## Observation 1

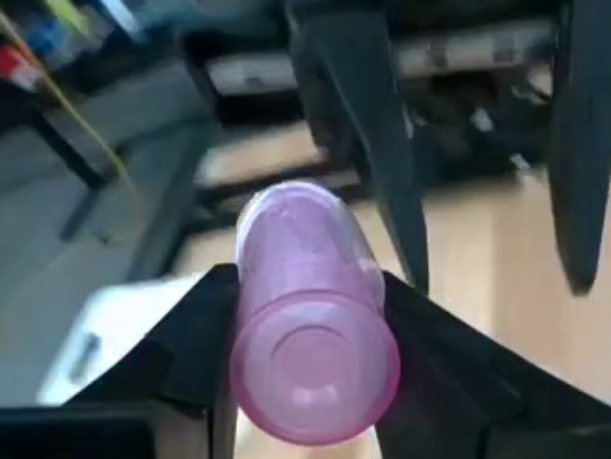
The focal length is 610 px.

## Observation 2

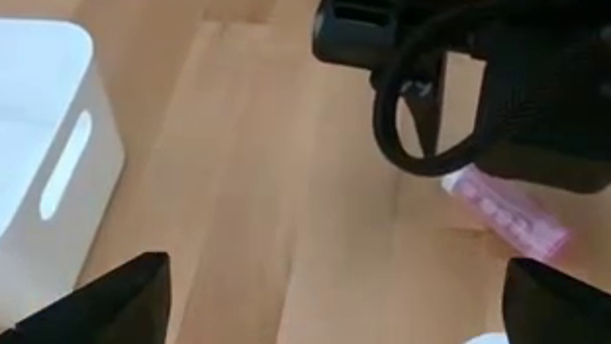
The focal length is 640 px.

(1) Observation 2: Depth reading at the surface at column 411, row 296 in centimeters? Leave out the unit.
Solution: 30.5
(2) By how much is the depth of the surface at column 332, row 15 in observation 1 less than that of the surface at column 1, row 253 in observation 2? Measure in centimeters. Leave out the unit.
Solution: 7.7
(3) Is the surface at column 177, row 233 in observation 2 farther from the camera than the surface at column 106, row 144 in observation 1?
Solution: nope
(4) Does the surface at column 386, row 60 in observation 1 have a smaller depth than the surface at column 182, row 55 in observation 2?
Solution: yep
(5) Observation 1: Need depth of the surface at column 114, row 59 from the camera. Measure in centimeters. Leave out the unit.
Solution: 212.6
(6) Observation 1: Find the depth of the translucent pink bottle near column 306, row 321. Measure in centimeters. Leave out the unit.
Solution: 8.0
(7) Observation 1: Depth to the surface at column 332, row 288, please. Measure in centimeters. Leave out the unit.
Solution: 8.4
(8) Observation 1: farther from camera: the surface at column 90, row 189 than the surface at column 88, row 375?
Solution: yep
